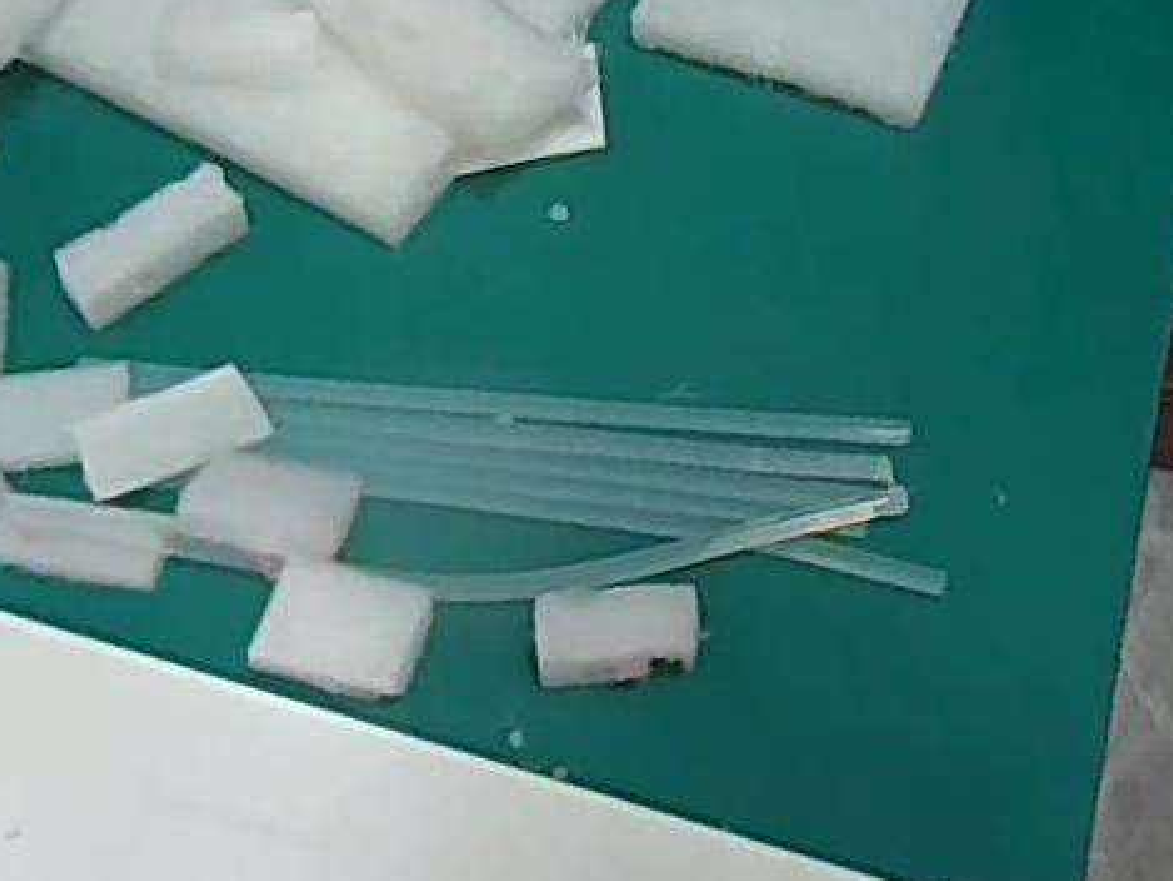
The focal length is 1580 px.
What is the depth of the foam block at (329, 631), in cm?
44.7
